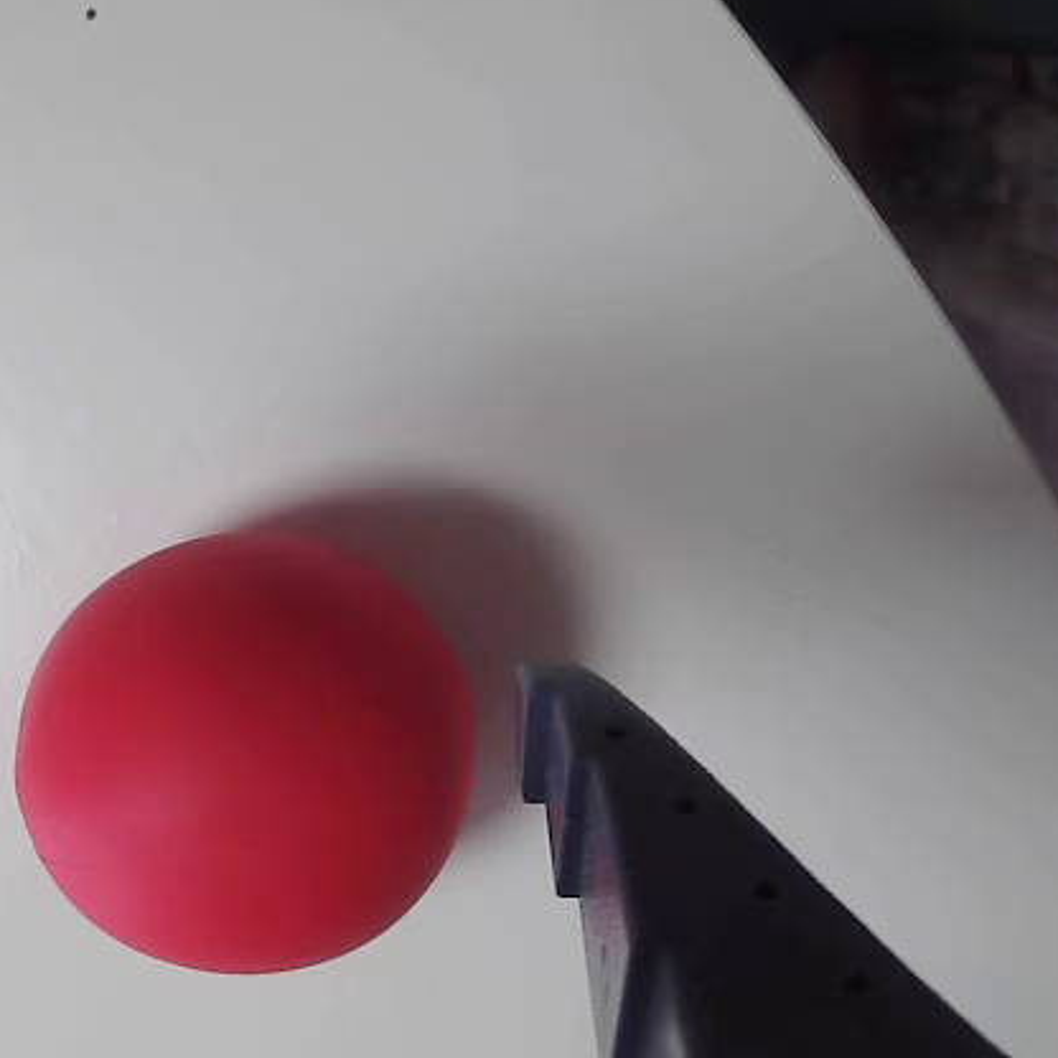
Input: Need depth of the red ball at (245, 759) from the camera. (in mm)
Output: 158 mm.
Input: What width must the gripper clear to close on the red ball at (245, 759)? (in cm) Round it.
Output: 6 cm.
